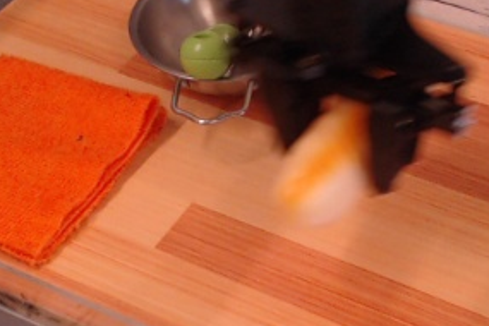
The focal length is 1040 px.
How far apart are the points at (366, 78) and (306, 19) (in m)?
0.036
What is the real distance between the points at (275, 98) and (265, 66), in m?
0.015
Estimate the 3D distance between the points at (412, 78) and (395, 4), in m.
0.030
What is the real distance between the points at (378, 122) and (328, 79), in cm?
2.9
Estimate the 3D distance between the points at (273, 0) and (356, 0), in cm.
5.5
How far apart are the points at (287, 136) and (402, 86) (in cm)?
6.7
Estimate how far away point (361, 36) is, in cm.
38.0
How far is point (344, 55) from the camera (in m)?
0.384
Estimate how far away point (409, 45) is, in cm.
38.7
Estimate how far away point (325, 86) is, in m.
0.410
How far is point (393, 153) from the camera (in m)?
0.401
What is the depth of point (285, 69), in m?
0.412
